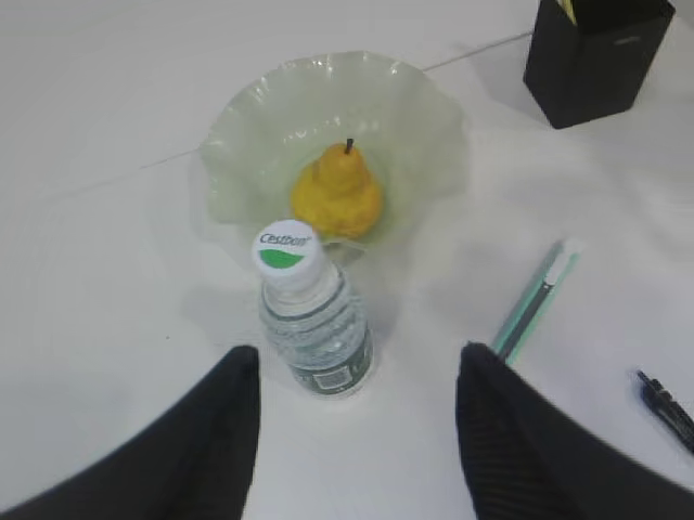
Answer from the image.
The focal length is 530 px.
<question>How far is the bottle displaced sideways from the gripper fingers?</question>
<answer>0.021 m left.</answer>
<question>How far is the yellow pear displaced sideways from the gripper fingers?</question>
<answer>0.013 m left.</answer>
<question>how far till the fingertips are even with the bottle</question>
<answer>0.137 m in the pointing direction.</answer>
